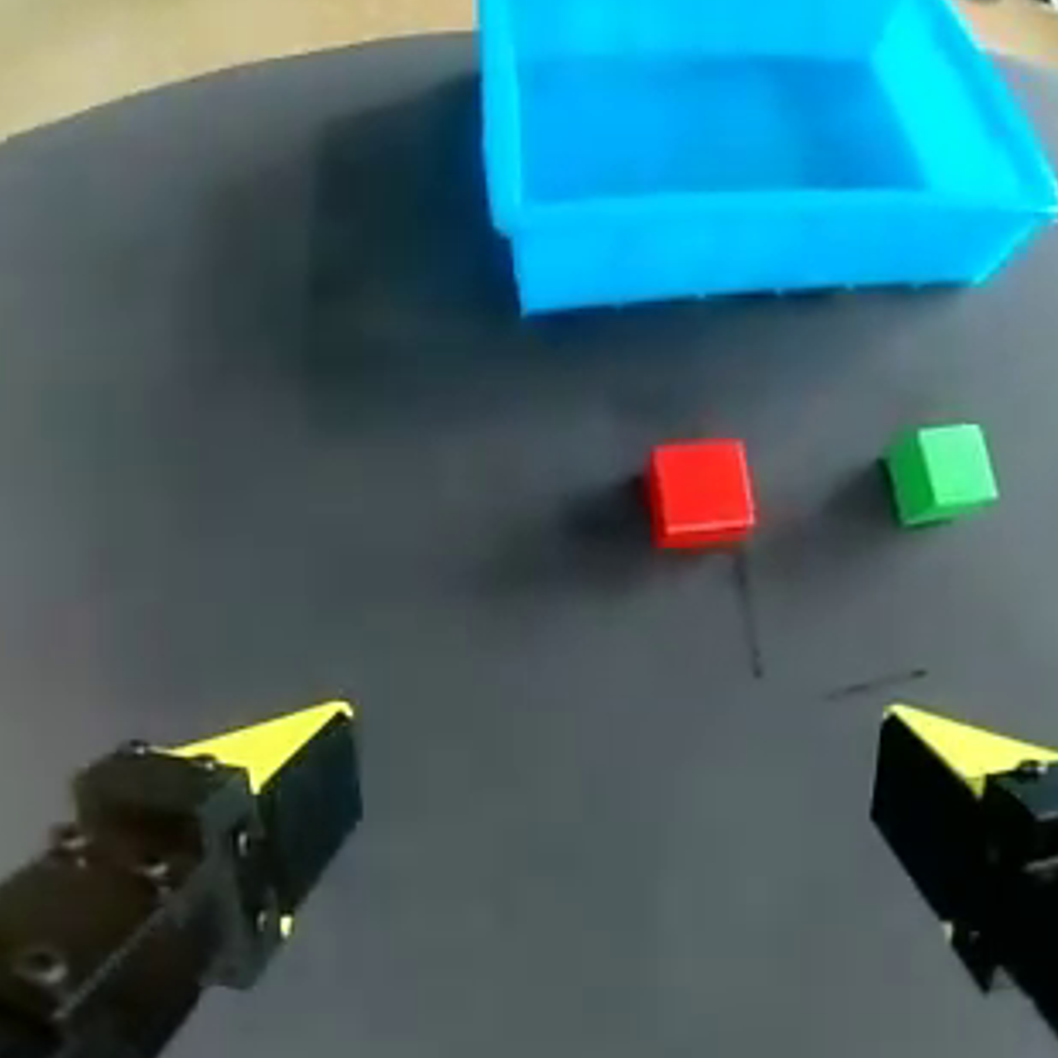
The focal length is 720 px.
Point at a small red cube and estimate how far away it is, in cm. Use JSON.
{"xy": [700, 481], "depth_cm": 24.0}
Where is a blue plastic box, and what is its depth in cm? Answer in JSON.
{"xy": [713, 114], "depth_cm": 32.2}
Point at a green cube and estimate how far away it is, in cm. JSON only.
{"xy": [936, 463], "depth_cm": 24.5}
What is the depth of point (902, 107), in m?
0.332
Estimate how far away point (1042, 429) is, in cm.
28.7
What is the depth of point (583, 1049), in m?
0.197
